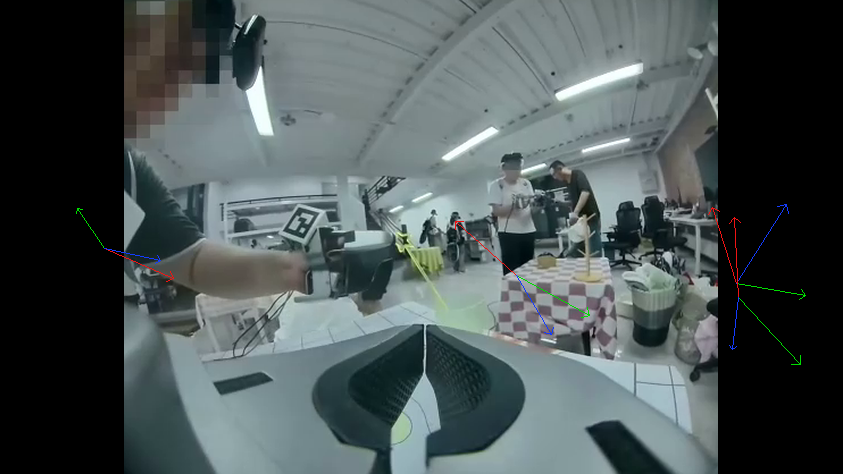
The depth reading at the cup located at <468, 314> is 0.23 meters.
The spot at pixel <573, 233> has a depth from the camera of 0.74 meters.
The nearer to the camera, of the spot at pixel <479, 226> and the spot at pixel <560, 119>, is the spot at pixel <560, 119>.
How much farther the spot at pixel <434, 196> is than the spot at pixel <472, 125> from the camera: 2.23 meters.
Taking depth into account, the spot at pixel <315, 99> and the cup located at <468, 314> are 2.84 meters apart.
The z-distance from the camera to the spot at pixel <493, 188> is 1.59 meters.
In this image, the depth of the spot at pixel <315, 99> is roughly 1.71 meters.
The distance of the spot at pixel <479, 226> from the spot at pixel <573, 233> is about 4.18 meters.
